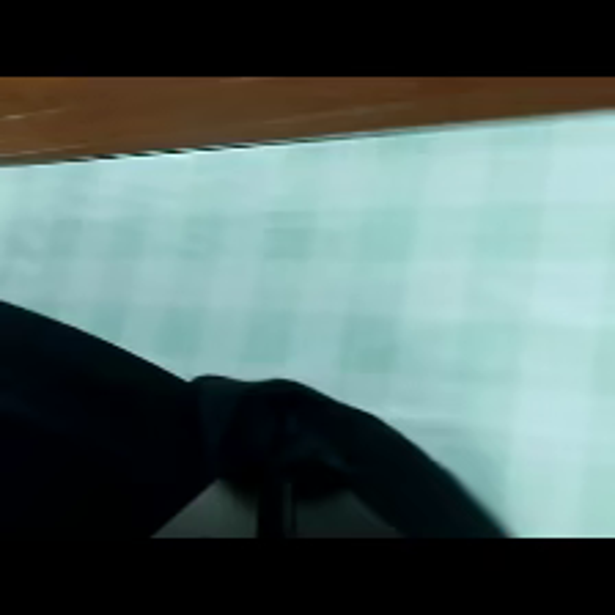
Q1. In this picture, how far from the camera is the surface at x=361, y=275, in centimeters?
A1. Approximately 45.4 cm.

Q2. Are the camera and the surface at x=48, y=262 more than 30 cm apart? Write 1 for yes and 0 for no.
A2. 1

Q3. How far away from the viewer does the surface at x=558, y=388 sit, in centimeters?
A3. Approximately 37.7 cm.

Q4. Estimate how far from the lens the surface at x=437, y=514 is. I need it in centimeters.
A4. Approximately 38.1 cm.

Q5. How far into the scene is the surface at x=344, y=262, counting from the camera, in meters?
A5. Approximately 0.463 m.

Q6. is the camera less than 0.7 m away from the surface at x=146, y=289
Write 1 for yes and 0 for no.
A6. 1

